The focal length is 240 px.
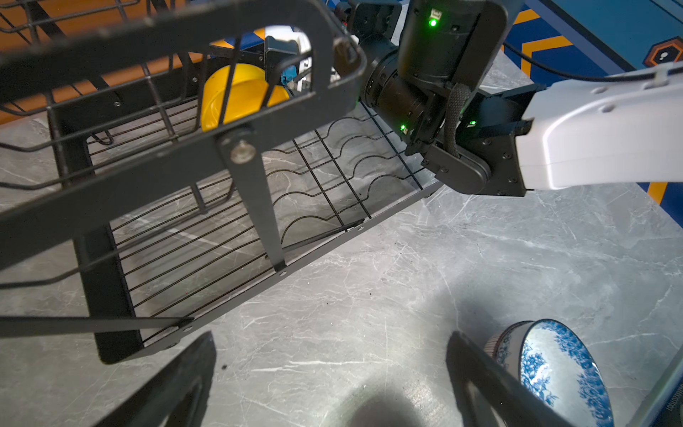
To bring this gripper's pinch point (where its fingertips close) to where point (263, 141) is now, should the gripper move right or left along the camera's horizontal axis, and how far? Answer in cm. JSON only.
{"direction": "left", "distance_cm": 2.3}

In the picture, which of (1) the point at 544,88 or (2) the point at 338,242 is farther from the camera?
(2) the point at 338,242

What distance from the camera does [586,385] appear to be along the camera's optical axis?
24.1 centimetres

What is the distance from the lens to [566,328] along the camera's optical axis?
0.24 metres

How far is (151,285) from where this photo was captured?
277 mm

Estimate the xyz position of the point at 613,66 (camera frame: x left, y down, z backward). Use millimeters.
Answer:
(-507, -240, -432)

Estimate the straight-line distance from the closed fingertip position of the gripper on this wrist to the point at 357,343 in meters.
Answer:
0.21

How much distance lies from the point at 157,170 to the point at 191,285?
26.0 cm

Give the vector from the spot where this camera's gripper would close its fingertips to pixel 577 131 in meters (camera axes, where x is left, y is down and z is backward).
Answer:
(-0.161, -0.098, -0.062)

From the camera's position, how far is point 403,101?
0.740 ft

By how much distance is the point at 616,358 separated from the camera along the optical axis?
0.31 metres

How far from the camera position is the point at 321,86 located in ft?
0.26

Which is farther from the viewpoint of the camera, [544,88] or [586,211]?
[586,211]

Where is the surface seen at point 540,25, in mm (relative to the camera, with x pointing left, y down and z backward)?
(-428, -353, -491)

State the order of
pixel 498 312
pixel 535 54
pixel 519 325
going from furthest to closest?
pixel 535 54
pixel 498 312
pixel 519 325

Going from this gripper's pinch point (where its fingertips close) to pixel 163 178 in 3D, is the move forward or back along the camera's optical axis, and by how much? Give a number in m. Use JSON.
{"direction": "back", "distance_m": 0.022}

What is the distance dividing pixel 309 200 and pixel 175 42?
0.950 ft

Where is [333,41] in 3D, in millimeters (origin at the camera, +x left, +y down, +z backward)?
(0, -44, -67)

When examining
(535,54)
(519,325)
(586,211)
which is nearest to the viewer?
(519,325)

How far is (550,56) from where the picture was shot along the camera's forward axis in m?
0.50

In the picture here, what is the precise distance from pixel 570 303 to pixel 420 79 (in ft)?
1.19

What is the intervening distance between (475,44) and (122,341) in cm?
36.9

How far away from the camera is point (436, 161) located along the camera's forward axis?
0.735 ft

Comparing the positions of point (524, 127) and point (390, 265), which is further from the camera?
point (390, 265)

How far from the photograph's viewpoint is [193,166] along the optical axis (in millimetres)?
75

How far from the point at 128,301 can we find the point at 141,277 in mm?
33

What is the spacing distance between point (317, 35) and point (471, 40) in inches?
6.11
